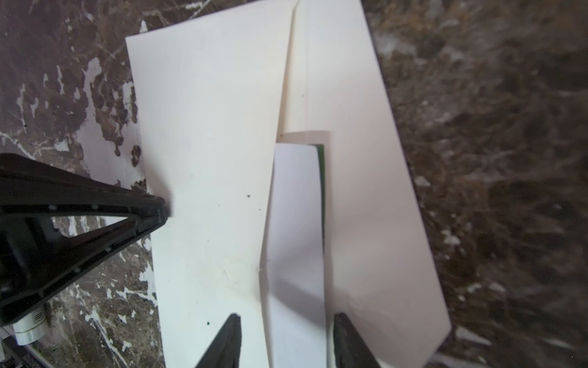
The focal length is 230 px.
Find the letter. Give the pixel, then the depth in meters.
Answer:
[295,221], 0.102 meters

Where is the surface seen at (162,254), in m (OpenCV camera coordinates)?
(-0.088, 0.044, 0.150)

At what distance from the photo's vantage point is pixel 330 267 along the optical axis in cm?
9.9

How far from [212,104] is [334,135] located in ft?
0.21

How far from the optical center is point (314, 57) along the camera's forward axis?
88mm

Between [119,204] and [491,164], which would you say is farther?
[119,204]

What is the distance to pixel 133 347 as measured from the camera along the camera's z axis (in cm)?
19.2

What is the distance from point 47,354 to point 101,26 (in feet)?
1.31

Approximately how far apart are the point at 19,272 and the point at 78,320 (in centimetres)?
18.9

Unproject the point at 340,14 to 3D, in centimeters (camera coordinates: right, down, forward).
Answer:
(1.7, -5.8, 8.2)

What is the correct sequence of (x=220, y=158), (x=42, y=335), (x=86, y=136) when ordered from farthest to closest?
(x=42, y=335), (x=86, y=136), (x=220, y=158)

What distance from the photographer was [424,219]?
0.08 meters

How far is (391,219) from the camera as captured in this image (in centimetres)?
8.8

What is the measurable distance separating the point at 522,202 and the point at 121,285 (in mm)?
248

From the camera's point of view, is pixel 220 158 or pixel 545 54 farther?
pixel 220 158

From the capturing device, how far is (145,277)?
165 mm

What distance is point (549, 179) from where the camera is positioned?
0.07 meters

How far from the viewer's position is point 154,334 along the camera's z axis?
0.17m
